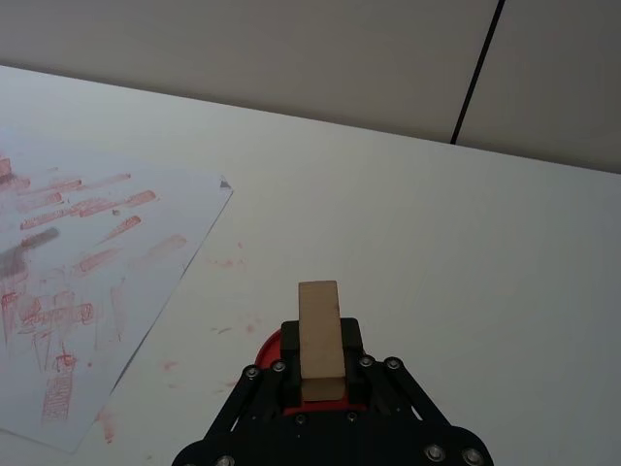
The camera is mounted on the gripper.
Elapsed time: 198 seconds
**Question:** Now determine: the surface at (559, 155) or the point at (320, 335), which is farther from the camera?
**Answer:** surface at (559, 155)

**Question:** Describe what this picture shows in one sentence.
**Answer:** A black gripper holds a wooden block over a white table, with a sheet of white paper covered in reddish and grey smudges lying to the left.

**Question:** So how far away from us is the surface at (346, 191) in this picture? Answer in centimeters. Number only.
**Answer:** 31.5

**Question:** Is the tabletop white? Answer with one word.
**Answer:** Yes

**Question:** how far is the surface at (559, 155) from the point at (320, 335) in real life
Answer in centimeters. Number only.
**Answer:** 31.3

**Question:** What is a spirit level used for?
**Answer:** A spirit level is used to check whether a surface is perfectly horizontal or vertical.

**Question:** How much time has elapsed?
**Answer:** The elapsed time is 198 seconds.

